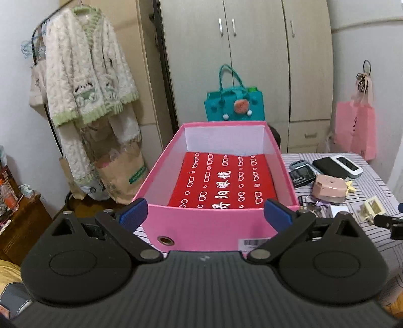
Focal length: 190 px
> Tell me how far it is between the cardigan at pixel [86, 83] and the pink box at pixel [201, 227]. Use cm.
87.8
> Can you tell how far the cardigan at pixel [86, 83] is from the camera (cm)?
72.7
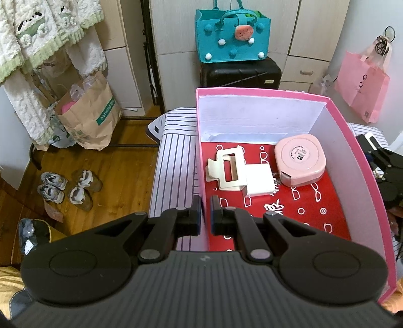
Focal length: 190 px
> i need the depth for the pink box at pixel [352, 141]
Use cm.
19.3
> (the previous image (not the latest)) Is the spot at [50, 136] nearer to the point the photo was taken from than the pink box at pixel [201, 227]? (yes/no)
no
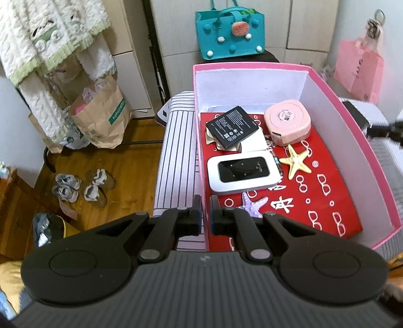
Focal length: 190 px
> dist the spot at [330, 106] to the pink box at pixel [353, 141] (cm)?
7.0
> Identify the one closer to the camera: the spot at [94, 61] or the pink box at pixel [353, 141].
pink box at pixel [353, 141]
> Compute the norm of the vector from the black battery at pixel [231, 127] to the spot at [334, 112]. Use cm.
16.1
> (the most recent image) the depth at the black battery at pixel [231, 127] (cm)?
26.8
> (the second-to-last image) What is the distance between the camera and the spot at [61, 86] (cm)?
86.7
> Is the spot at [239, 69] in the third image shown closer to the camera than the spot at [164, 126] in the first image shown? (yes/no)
yes
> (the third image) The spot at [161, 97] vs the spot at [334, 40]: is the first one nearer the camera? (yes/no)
no
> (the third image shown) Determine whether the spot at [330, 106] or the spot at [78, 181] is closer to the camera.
spot at [330, 106]
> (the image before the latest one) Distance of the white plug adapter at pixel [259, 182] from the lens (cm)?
24.0
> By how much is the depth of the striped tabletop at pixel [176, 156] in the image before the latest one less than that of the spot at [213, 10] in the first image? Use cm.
52.9
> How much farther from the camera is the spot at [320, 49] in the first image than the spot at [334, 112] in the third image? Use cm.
64.3
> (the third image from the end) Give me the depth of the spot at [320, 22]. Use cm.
77.5
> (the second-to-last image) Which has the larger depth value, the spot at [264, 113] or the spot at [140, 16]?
spot at [140, 16]
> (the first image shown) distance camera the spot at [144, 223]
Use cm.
23.5
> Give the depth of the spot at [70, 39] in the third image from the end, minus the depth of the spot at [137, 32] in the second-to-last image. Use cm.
-27.1
